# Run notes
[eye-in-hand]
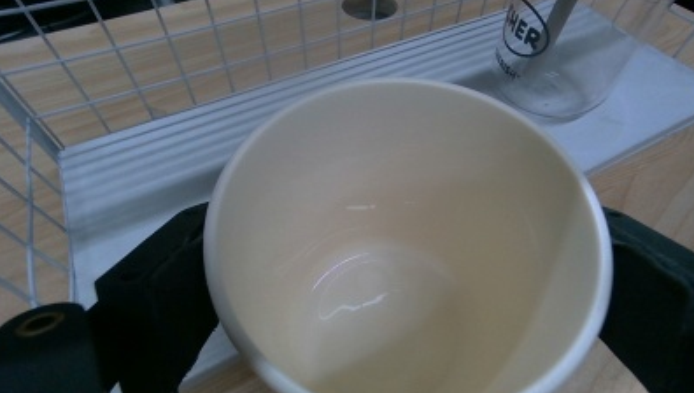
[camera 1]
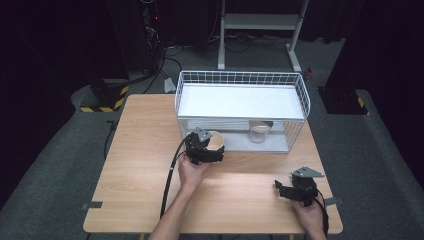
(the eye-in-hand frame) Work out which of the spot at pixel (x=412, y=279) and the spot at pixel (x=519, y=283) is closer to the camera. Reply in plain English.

Looking at the spot at pixel (x=412, y=279) and the spot at pixel (x=519, y=283), what sits nearer the lens is the spot at pixel (x=519, y=283).

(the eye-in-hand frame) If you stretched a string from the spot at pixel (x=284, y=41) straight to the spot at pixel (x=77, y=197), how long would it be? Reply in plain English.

Measured in 3D, the distance from the spot at pixel (x=284, y=41) to the spot at pixel (x=77, y=197) is 18.4 cm.

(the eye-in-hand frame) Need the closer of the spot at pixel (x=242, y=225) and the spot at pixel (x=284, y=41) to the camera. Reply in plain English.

In the comparison between the spot at pixel (x=242, y=225) and the spot at pixel (x=284, y=41), the closer to the camera is the spot at pixel (x=242, y=225).

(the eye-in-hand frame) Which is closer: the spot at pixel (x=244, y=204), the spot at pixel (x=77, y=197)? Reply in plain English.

Comparing the spot at pixel (x=244, y=204) and the spot at pixel (x=77, y=197), the smaller distance from the camera belongs to the spot at pixel (x=244, y=204).

